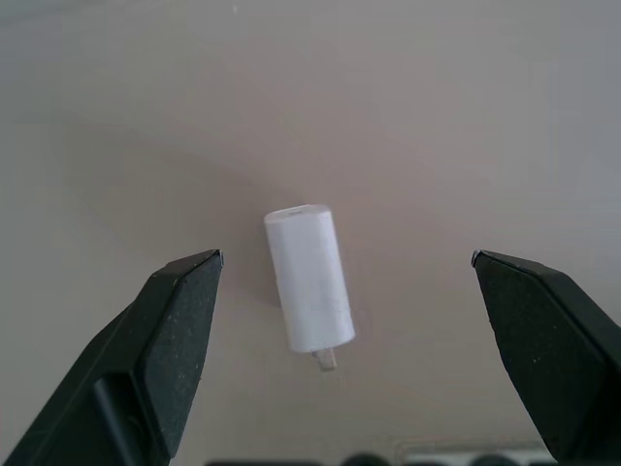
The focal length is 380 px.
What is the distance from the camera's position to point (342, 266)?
0.17 meters

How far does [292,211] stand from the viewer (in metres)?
0.15

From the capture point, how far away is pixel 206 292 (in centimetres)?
9.0

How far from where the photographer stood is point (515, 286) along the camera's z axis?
0.270 ft

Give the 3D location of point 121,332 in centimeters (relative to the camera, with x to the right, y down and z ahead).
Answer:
(-3.1, 1.6, 6.3)

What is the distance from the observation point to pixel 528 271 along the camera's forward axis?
8.0 centimetres

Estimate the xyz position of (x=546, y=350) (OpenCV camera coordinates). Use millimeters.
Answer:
(44, 22, 71)

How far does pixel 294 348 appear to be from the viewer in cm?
15.2

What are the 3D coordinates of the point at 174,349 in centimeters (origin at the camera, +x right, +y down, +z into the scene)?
(-2.5, 2.1, 6.9)

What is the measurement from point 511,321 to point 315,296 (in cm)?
7.9

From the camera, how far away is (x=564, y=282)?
0.07 metres

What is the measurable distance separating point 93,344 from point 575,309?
83 millimetres

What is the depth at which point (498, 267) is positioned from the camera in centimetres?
9.0

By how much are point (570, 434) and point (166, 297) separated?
7.6cm

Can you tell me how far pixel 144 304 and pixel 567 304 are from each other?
0.250ft

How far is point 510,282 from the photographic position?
3.34 inches

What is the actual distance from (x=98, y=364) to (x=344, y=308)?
0.10 m
